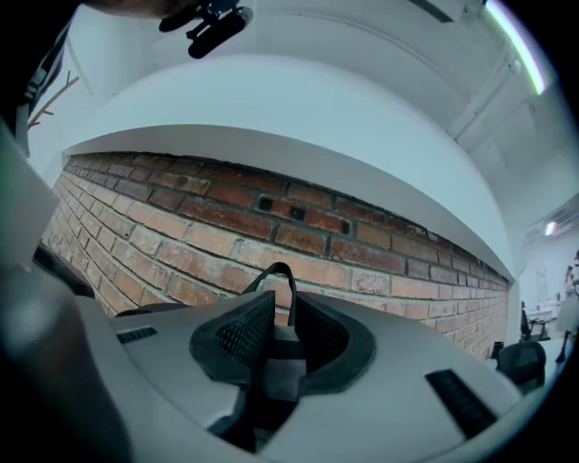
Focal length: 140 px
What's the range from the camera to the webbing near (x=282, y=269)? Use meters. 0.27 metres
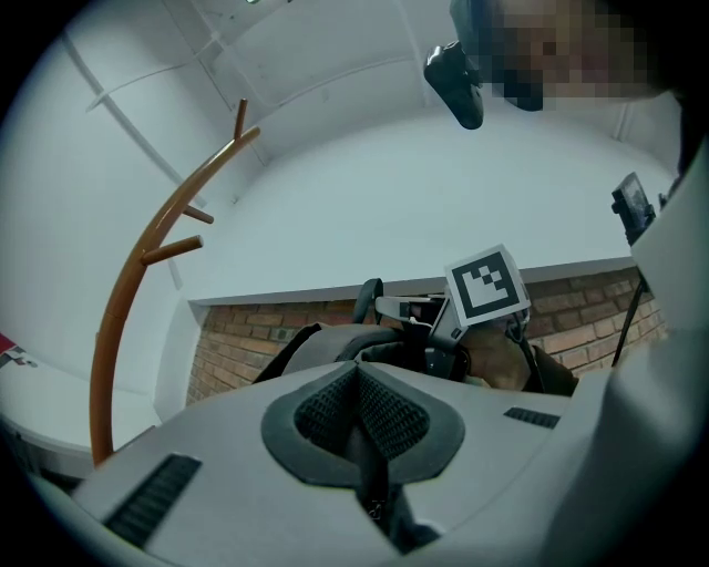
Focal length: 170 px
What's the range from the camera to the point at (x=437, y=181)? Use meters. 0.49 metres
